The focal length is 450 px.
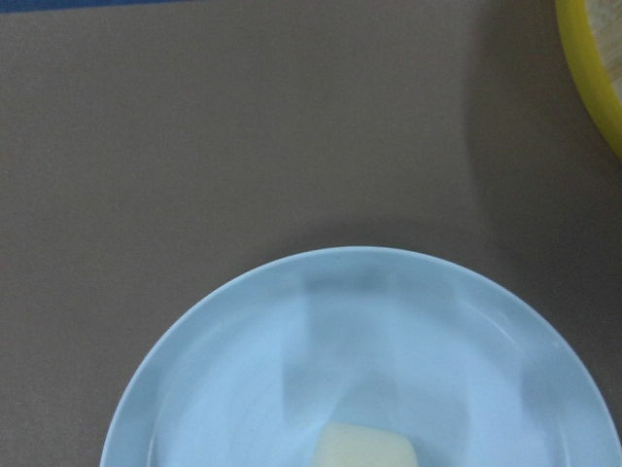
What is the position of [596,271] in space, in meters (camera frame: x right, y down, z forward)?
(0.111, 0.014, 0.176)

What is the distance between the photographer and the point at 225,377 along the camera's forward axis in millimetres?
174

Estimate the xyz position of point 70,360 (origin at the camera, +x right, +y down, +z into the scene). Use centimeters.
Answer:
(-9.6, 4.9, 18.0)

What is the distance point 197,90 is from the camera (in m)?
0.182

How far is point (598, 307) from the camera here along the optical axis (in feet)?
0.577

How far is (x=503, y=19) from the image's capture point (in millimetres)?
180

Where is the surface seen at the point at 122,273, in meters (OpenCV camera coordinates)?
(-0.075, 0.015, 0.180)

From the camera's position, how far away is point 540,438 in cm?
16.8

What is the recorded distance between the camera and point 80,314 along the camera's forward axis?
7.08 inches

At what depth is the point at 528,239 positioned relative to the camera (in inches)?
6.98

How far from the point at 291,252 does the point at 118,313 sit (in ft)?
0.239

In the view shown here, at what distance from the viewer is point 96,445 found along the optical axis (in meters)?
0.178

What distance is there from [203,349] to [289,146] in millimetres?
85

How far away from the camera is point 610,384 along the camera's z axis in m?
0.175

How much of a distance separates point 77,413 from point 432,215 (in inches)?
6.35

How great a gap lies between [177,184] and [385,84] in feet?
0.302

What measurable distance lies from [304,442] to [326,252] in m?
0.076

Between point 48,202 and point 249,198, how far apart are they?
0.266 feet
